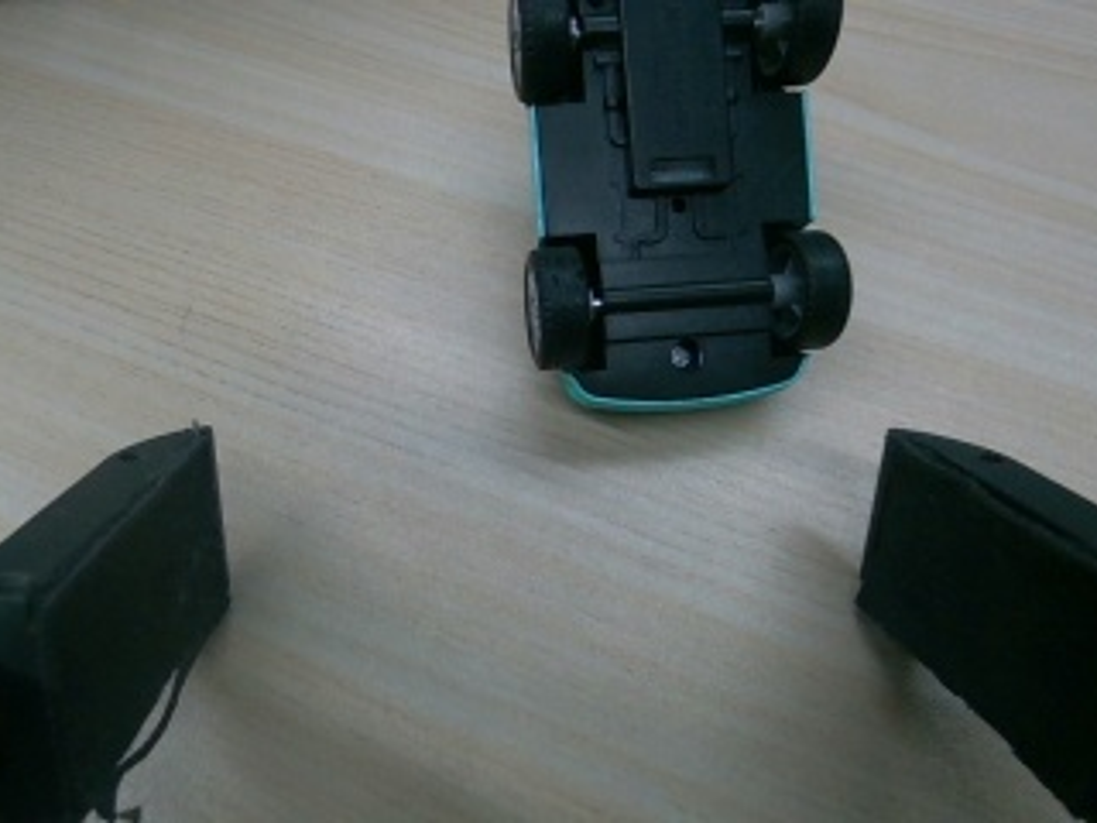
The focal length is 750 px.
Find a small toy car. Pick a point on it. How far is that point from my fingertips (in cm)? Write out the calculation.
Where the fingertips would meet: at (534, 454), depth ~ 11.2 cm
Small toy car: at (687, 282), depth ~ 10.1 cm
Ahead = object depth - fingertip depth = 10.1 - 11.2 = -1.1 cm
Right of the fingertips ~ 2.0 cm
Down from the fingertips ~ -2.4 cm
Total distance = sqrt(ahead**2 + right**2 + down**2) = sqrt((-1.1)**2 + 2.0**2 + (-2.4)**2) = 3.3 cm
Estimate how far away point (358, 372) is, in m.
0.12
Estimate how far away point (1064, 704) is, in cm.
6.2
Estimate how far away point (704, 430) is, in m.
0.11
